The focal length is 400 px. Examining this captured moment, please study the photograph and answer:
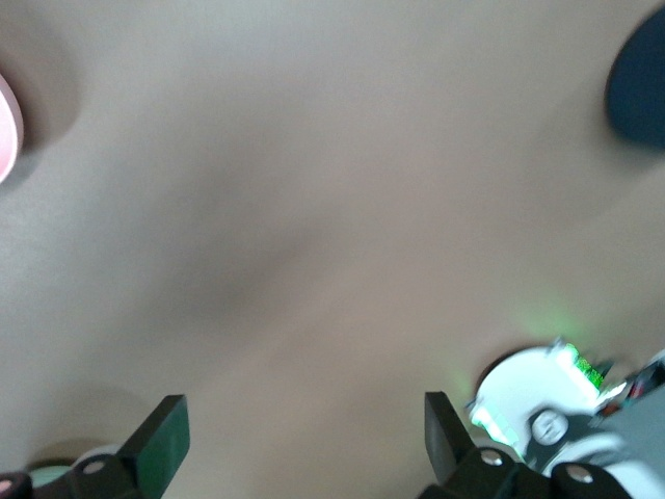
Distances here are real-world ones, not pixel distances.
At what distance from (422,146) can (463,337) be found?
0.297 m

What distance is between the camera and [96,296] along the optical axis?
0.440 m

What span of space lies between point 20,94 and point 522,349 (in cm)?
68.4

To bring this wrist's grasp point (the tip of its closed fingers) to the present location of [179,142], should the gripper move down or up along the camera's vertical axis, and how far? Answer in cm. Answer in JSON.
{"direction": "up", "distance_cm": 16.2}

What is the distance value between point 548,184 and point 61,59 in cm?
51.0

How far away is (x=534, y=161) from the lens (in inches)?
18.15

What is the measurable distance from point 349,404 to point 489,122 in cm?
43.4

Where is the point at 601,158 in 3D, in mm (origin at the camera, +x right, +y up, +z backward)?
(318, 111, -476)

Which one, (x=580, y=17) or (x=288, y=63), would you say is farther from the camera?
(x=580, y=17)

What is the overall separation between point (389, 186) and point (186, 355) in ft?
1.058

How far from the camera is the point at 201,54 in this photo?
0.347 m

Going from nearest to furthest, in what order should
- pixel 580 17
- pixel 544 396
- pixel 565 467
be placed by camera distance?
1. pixel 565 467
2. pixel 580 17
3. pixel 544 396

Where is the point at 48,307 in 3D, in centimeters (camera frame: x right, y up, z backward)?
(-31.3, -6.1, -43.4)

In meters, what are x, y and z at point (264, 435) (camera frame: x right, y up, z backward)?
(-0.106, -0.276, -0.602)

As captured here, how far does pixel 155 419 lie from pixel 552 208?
0.506m

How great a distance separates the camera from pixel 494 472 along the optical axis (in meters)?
0.098

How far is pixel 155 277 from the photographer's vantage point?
441 mm

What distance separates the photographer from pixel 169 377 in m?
0.514

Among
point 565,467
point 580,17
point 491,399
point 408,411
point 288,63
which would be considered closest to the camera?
point 565,467

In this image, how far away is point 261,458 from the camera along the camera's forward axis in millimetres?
627

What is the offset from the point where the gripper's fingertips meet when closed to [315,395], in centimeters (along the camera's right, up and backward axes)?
(-1.8, -14.9, -41.6)

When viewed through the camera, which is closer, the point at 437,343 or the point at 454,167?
the point at 454,167

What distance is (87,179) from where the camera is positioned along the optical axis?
0.378m

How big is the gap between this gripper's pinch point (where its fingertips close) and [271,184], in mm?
287

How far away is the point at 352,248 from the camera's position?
1.547 feet

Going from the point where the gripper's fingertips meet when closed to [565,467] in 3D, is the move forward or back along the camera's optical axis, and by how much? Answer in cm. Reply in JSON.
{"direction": "back", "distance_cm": 6.3}

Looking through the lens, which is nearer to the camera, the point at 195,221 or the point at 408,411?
the point at 195,221
